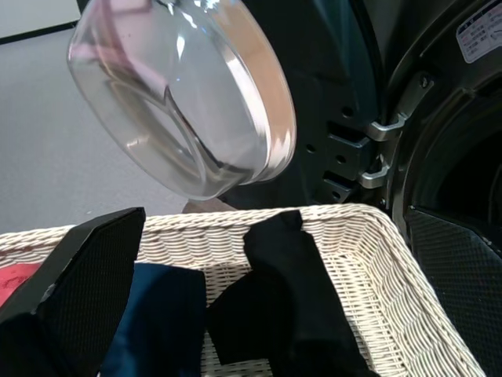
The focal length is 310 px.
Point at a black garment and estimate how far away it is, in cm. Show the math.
Pixel: (281, 314)
Edge pixels: (215, 345), (335, 290)
Size in pixels = √((335 − 215)² + (345 − 290)²) = 132 px
Actual size ≈ 12.7 cm
Depth = focal length × actual size / size in pixels = 310 × 12.7 / 132 = 29.8 cm
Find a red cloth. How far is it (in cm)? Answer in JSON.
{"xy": [14, 275], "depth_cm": 28.9}
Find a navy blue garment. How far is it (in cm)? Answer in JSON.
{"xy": [159, 337], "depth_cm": 25.8}
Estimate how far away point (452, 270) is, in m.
0.08
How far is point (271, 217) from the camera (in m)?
0.32
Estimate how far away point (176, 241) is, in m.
0.32
